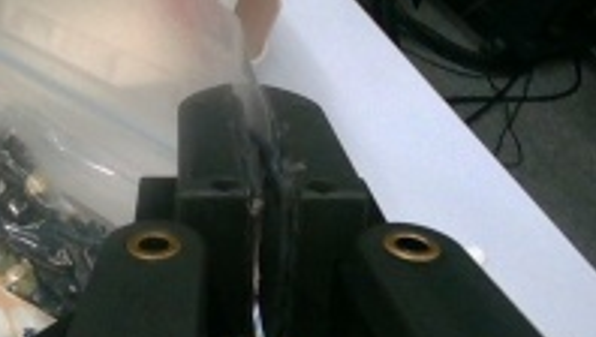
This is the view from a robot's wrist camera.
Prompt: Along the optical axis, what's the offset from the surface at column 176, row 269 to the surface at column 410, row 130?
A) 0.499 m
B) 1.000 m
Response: A

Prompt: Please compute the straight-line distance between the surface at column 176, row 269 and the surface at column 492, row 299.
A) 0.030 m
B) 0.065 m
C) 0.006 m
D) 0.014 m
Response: A

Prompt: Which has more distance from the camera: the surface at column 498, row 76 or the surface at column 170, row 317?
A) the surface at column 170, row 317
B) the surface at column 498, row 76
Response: B

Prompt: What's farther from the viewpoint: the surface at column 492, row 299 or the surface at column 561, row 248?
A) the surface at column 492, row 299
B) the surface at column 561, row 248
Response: B

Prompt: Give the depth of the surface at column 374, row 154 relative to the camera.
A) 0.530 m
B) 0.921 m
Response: A

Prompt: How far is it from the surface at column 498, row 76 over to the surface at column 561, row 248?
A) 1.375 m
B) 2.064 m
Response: A

